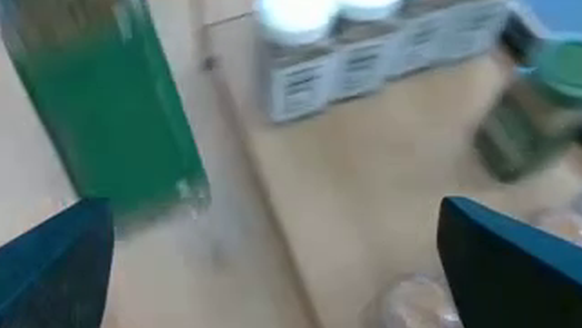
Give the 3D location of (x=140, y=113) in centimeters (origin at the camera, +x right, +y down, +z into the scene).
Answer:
(-4.6, -1.5, 17.4)

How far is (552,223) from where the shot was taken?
13.37 inches

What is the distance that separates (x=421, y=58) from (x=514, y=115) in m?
0.089

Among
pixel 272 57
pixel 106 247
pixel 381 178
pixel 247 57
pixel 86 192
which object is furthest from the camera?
pixel 247 57

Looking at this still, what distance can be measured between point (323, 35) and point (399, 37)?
0.061m

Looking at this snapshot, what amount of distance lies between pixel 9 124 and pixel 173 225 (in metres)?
0.168

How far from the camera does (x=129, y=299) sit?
1.338 feet

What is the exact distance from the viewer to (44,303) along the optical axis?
0.243ft

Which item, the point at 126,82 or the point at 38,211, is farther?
the point at 38,211

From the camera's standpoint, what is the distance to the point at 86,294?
9.0cm

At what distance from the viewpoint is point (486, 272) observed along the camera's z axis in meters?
0.095

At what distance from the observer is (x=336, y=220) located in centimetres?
39.7

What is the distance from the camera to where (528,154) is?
1.219ft

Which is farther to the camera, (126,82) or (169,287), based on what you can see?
(169,287)

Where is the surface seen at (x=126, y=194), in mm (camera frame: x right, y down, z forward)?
(-53, 10, 185)

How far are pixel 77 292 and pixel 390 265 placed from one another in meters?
0.318

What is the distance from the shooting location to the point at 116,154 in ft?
0.579

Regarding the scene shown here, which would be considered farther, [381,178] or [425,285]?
[381,178]

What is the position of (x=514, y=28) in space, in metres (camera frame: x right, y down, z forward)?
(0.187, -0.116, 0.514)

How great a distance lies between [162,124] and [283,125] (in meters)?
0.251

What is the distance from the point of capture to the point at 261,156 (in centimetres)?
41.5

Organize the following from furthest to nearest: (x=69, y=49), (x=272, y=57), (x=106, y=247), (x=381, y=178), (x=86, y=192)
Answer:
(x=381, y=178)
(x=272, y=57)
(x=86, y=192)
(x=69, y=49)
(x=106, y=247)

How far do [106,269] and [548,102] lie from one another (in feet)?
0.960
